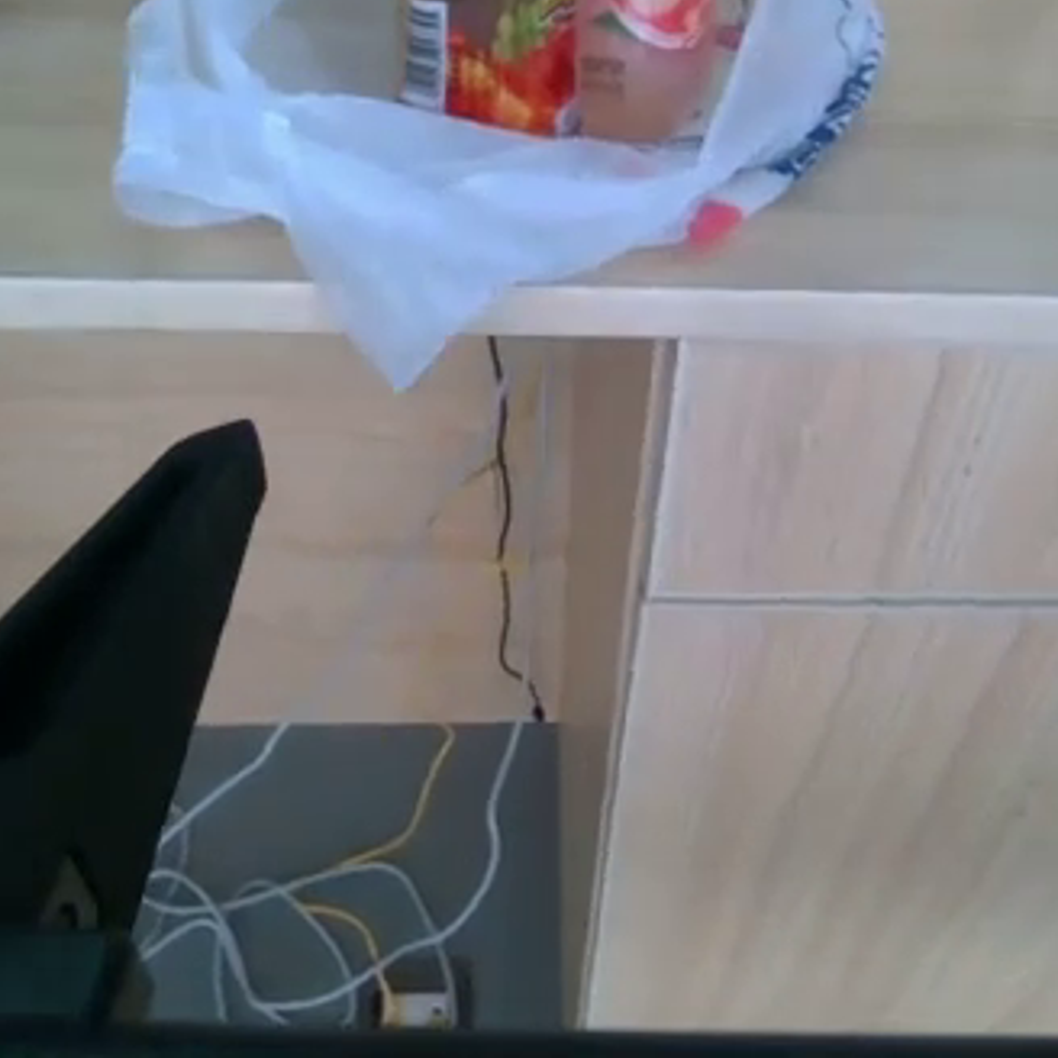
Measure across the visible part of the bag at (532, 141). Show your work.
Real size ≈ 23.6 cm
Edge pixels: (124, 141), (833, 141)
Apparent size = 833 - 124 = 709 px
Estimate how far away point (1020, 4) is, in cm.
53.3
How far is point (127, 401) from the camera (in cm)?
90.0
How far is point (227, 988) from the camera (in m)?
1.034
